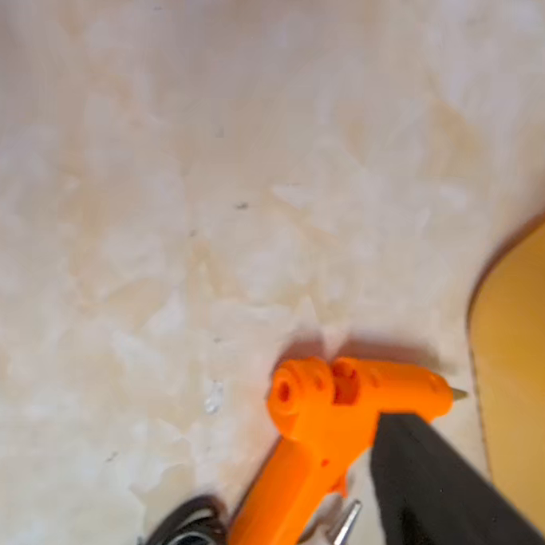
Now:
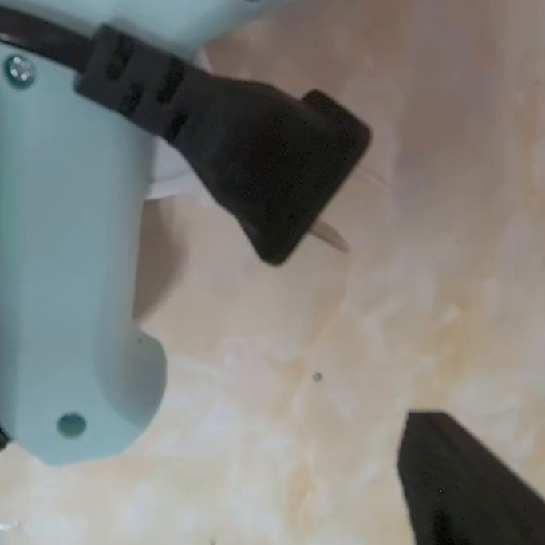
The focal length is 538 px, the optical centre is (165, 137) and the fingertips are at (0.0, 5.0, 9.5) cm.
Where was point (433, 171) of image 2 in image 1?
[5, 73]
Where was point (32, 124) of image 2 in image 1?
out of view
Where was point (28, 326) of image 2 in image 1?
out of view
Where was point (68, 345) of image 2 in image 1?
out of view
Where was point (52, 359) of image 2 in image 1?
out of view
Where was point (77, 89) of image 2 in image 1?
out of view
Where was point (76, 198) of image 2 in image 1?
out of view
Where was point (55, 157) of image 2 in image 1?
out of view
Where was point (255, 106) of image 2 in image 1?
out of view
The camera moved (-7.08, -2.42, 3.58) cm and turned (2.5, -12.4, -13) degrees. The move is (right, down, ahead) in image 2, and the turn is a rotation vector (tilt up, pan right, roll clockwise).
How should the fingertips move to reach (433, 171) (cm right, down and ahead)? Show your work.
Same point in image 1: (5, 73)
Lens distortion: small
Without the rotation = (5, 73) rotated by (-2.5, 12.4, 13) degrees = (140, 78)
Shift in x = 140 − 433 = -293 px
Pixels from centre = 140 − 165 = -25 px
Depth = (focal length × move right − pixels from centre × move ahead) / shift = (538 × (-7.08) − (-25) × 3.58) / (-293) = (-3809.04 − (-89.5)) / (-293) = -3719.54 / (-293) = 12.7 cm
Right of the camera = (x − centre x) × depth / focal length = (433 − 165) × 12.7 / 538 = 6.3 cm
Down from the camera = (y − centre y) × depth / focal length = (171 − 137) × 12.7 / 538 = 0.8 cm
From the fingertips = (right, down, depth) − fingertips = (6.3, 0.8, 12.7) − (0.0, 5.0, 9.5) = (6.3, -4.2, 3.2) cm
Would the fingertips close on that exact spot? no
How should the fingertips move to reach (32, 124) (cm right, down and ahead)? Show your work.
Same point in image 1: out of view, so can't triangulate
Estimated depth ≈ 8.4 cm
Right of the camera = (x − centre x) × depth / focal length = (32 − 165) × 8.4 / 538 = -2.1 cm
Down from the camera = (y − centre y) × depth / focal length = (124 − 137) × 8.4 / 538 = -0.2 cm
From the fingertips = (right, down, depth) − fingertips = (-2.1, -0.2, 8.4) − (0.0, 5.0, 9.5) = (-2.1, -5.2, -1.1) cm
Would the fingertips close on that exact spot? no
